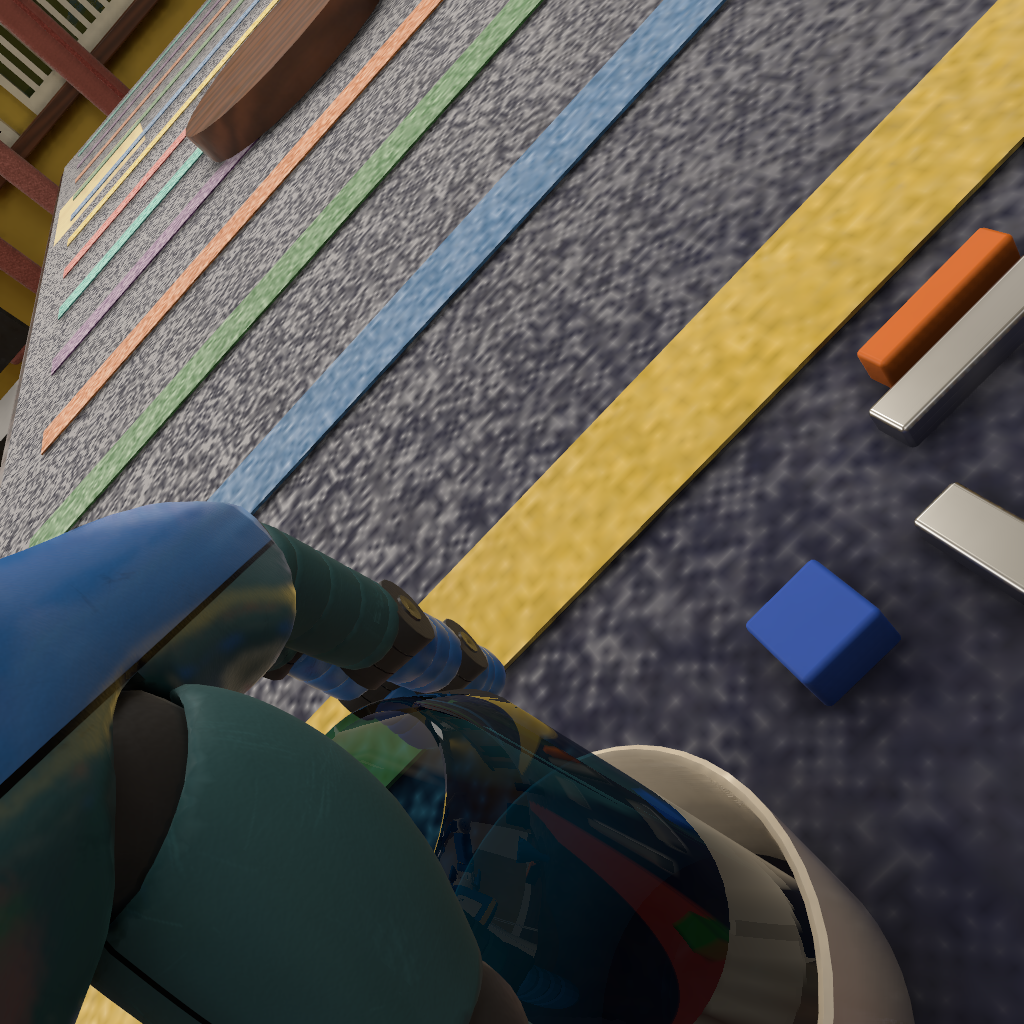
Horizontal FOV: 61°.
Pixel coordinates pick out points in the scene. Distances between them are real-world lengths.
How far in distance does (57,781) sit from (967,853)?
0.219 metres

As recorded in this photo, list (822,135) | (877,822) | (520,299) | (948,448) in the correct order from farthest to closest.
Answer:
(520,299) → (822,135) → (948,448) → (877,822)

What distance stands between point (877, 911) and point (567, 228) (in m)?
0.403

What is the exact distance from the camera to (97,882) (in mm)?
68

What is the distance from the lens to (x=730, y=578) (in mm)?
305

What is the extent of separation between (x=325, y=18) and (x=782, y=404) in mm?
1065

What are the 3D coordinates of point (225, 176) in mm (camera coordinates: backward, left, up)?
(-1225, 402, 471)

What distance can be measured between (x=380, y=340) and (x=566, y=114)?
19.9 centimetres

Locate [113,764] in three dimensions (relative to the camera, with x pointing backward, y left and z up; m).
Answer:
(-0.074, 0.034, -0.022)

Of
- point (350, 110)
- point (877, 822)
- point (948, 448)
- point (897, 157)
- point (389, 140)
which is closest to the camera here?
point (877, 822)

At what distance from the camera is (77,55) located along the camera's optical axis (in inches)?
167.53

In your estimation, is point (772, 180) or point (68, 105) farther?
point (68, 105)

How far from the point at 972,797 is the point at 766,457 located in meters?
0.140

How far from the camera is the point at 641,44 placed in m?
0.576

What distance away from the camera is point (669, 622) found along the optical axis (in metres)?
0.312

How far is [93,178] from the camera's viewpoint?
7.694 feet

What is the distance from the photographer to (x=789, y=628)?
25.9 cm

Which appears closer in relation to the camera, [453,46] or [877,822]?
[877,822]

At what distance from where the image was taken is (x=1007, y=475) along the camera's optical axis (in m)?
0.260

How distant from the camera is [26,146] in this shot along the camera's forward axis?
4.446 metres

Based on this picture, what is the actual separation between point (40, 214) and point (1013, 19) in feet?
17.581

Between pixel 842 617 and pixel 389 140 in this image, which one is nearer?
pixel 842 617

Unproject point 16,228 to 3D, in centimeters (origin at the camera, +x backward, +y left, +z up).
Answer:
(-471.8, 267.9, 153.3)
